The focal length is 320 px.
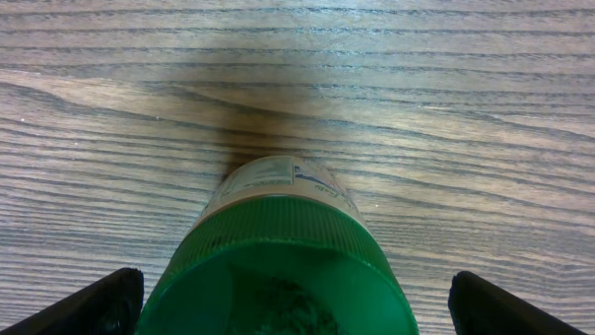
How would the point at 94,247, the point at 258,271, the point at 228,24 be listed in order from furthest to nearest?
the point at 94,247 → the point at 228,24 → the point at 258,271

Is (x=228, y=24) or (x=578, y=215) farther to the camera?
(x=578, y=215)

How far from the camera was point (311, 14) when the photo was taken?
133 mm

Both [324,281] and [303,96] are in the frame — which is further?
[303,96]

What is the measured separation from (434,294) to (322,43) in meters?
0.136

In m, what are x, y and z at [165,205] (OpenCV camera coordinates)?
(-0.062, 0.018, 0.149)

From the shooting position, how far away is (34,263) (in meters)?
0.154

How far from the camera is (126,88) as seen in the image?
0.449 ft

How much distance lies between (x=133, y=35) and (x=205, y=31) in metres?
0.030

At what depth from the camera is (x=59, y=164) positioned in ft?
0.471

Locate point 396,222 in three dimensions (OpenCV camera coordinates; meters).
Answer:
(0.048, 0.027, 0.155)

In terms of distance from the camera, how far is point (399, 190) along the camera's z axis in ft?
0.496

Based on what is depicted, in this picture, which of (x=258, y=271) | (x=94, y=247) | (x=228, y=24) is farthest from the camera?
(x=94, y=247)

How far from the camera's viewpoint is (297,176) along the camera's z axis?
0.114 meters

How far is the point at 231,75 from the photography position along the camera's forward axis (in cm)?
13.7

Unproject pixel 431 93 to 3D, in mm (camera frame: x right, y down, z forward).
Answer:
(60, -33, 141)

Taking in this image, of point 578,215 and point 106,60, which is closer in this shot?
point 106,60

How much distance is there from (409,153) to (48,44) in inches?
6.38

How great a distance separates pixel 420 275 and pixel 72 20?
0.196m

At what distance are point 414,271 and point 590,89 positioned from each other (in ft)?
0.381

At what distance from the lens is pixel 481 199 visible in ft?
0.504

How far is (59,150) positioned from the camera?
0.142m

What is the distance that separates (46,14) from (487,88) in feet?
0.621
